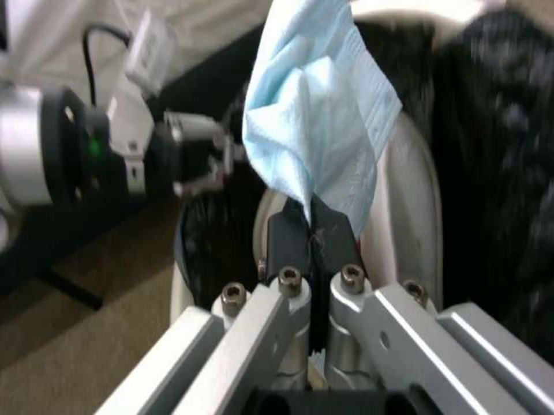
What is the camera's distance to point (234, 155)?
9.60 inches

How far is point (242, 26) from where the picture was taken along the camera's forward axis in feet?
1.464

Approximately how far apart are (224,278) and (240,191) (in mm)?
61

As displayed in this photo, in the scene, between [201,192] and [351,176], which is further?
[201,192]

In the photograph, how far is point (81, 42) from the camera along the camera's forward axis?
371 millimetres

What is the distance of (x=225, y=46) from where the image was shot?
18.20 inches

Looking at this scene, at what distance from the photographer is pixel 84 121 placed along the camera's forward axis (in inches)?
7.52

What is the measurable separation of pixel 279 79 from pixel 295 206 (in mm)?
41

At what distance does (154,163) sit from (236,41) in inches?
12.22

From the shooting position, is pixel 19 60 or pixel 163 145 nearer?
pixel 163 145

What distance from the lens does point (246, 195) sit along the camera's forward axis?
0.262 meters

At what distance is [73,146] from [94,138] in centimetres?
1.3

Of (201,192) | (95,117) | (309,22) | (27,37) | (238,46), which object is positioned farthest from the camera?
(238,46)

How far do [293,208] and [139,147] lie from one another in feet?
0.446

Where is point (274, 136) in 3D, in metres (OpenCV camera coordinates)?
(-0.002, -0.021, 0.112)

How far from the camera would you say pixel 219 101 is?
527 millimetres

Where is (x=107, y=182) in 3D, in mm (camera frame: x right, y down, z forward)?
(-126, -13, 205)

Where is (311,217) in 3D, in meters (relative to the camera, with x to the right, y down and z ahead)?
(0.014, 0.004, 0.120)

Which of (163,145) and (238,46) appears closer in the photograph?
(163,145)

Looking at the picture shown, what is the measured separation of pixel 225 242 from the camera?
25.8cm

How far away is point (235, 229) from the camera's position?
262 mm

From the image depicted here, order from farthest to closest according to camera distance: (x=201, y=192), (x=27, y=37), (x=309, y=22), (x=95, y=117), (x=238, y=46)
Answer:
1. (x=238, y=46)
2. (x=27, y=37)
3. (x=201, y=192)
4. (x=95, y=117)
5. (x=309, y=22)

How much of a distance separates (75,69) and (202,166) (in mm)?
299
